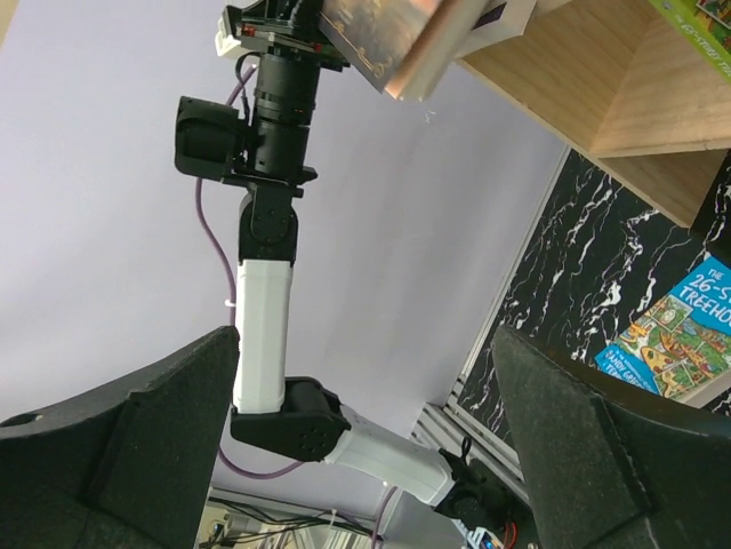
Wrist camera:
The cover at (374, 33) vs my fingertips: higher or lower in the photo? higher
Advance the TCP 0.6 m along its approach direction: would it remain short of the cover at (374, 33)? nope
